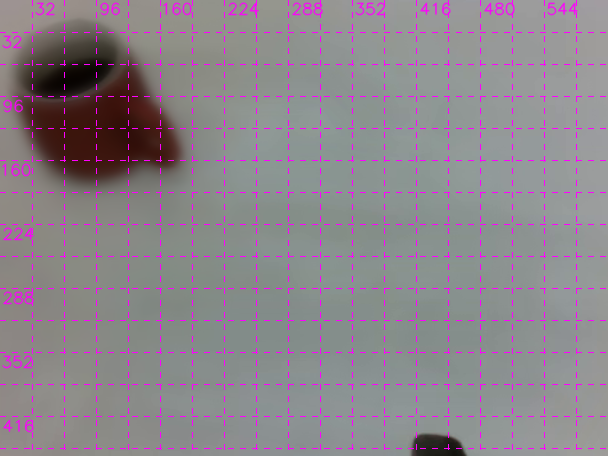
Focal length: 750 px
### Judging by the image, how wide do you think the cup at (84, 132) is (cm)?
9.5

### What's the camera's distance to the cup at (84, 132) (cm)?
53.9

